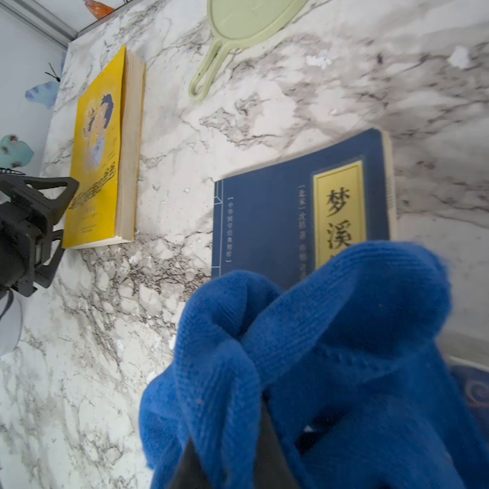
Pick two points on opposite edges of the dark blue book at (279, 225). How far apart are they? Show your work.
Actual span ≈ 13.3 cm
Endpoints: (213, 248), (393, 187)
Span in the image = √((393 - 213)² + (248 - 187)²) = 190 px
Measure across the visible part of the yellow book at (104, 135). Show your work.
Actual span ≈ 21.8 cm
Endpoints: (97, 246), (110, 61)
Span in the image = √((110 - 97)² + (246 - 61)²) = 185 px
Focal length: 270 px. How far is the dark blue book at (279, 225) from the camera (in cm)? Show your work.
Depth = focal length · actual span / span in the image = 270 · 13.3 / 190 = 18.9 cm
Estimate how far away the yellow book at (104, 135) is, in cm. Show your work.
Depth = focal length · actual span / span in the image = 270 · 21.8 / 185 = 31.8 cm
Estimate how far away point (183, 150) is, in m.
0.277
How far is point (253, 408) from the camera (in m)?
0.068
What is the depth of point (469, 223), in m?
0.138
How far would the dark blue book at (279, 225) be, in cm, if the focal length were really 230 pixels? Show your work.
Depth = focal length · actual span / span in the image = 230 · 13.3 / 190 = 16.1 cm
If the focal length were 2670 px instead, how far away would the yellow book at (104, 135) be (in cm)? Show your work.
Depth = focal length · actual span / span in the image = 2670 · 21.8 / 185 = 314.6 cm
